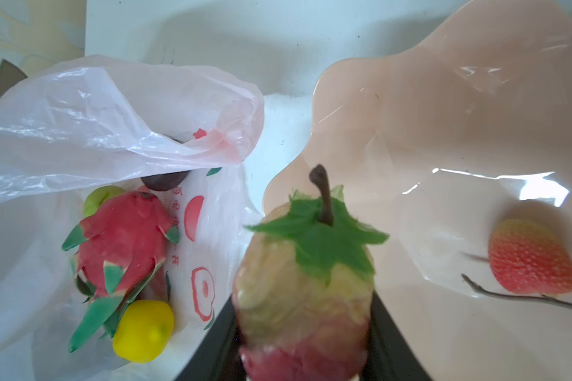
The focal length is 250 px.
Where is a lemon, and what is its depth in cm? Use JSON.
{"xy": [143, 329], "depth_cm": 30.3}
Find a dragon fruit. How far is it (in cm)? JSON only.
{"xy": [124, 240], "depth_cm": 29.6}
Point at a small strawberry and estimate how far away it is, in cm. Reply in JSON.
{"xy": [531, 262], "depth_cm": 14.4}
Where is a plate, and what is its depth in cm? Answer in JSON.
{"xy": [482, 106], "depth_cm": 16.6}
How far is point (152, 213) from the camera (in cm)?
32.3
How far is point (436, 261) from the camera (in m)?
0.190
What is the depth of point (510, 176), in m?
0.168
